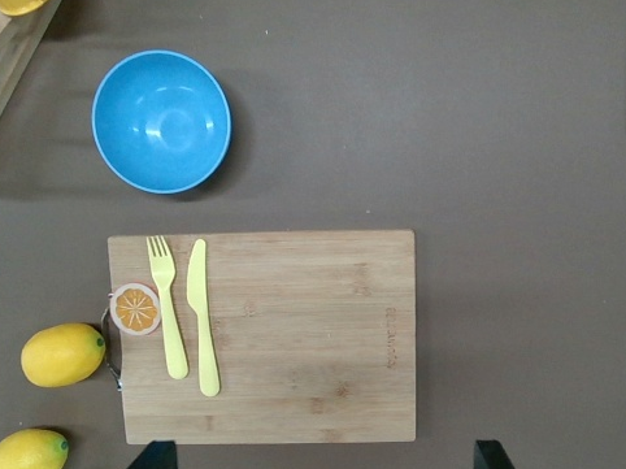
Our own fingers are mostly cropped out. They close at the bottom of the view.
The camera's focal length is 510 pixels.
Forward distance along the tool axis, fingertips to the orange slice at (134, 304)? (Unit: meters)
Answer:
0.377 metres
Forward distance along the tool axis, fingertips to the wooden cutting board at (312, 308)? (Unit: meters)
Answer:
0.379 metres
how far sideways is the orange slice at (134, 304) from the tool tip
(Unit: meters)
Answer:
0.233 metres to the left
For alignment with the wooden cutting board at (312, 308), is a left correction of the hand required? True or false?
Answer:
true
